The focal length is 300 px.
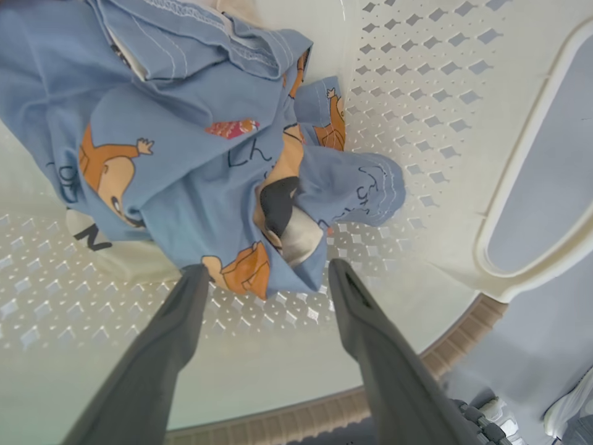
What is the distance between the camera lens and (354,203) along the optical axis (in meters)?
0.14

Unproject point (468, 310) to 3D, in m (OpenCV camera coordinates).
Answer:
(0.066, 0.034, 0.121)

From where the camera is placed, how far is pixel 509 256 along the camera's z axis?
34.8 cm

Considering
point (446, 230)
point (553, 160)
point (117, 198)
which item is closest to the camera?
point (117, 198)

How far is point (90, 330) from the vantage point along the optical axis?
0.12 m

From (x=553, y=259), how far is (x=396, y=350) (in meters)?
0.08

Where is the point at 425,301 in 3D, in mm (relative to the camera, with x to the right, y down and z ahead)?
(54, 34, 132)

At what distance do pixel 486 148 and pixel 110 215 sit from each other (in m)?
0.15

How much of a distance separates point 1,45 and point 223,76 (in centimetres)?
9.2

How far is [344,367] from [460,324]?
49mm

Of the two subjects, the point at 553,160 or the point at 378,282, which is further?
the point at 553,160

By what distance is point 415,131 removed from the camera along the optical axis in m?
0.14

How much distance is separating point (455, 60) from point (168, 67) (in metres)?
0.12

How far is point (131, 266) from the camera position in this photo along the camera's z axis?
140 mm

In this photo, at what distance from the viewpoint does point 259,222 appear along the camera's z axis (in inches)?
4.74

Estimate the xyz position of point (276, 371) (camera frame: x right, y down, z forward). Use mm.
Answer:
(-9, 61, 124)

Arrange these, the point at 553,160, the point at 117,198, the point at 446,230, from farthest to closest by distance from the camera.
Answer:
the point at 553,160 → the point at 446,230 → the point at 117,198

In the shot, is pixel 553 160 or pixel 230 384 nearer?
pixel 230 384

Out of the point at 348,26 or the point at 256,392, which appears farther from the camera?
the point at 348,26

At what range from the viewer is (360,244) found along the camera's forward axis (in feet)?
0.54

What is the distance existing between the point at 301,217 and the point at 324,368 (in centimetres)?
6.3

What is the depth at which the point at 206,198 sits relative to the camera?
0.347ft

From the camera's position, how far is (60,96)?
11.0 centimetres
